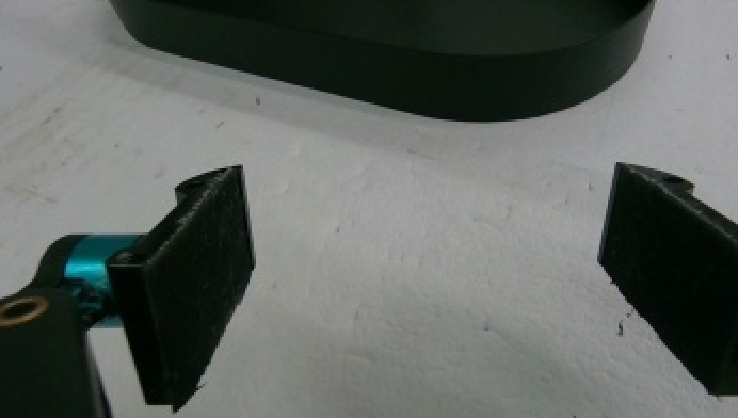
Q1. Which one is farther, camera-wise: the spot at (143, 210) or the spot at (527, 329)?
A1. spot at (143, 210)

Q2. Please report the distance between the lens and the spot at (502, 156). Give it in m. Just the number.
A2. 0.168

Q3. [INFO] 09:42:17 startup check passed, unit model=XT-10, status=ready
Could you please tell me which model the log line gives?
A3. XT-10

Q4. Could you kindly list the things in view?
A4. Dark tray, two gripper jaws, white surface

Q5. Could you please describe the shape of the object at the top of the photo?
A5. It has a smoothly curved outline with rounded corners and a raised rim.

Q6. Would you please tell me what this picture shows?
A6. A gripper's two open black jaws are held over a white surface, with part of a dark tray at the top.

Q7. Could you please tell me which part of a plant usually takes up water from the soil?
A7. The roots

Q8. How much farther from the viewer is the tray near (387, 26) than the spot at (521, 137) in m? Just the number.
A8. 0.060

